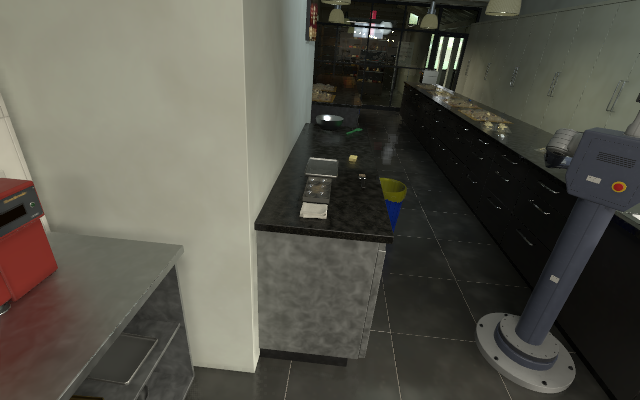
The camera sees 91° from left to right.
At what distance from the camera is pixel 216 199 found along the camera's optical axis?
4.160ft

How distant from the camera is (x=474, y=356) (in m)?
1.926

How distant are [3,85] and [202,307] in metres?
1.159

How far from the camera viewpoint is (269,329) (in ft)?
5.527

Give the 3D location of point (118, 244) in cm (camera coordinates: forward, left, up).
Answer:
(120.2, 76.5, -16.9)

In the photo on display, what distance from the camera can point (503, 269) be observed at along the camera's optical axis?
2738 mm

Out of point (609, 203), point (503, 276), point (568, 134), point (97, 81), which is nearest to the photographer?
point (97, 81)

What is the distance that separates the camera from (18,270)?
3.012 feet

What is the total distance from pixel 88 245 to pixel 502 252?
315.9 cm

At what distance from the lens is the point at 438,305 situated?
2.292 m

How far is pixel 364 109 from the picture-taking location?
9.178 metres

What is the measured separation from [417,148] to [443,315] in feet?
13.860

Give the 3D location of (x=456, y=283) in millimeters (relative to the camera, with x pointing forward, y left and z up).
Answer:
(2526, -1090, -667)

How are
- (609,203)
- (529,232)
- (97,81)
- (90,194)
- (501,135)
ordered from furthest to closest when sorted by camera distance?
(501,135) > (529,232) > (609,203) > (90,194) > (97,81)

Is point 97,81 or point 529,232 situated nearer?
point 97,81

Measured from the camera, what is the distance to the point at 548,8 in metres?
5.329

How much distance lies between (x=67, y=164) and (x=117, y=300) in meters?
0.655

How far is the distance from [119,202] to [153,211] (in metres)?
0.142

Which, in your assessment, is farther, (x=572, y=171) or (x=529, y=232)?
(x=529, y=232)

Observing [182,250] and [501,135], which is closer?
[182,250]

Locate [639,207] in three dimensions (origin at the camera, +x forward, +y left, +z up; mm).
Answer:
(1820, -1837, -43)

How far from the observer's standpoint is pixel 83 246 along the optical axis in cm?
117.6

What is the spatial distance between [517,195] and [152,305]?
2779mm
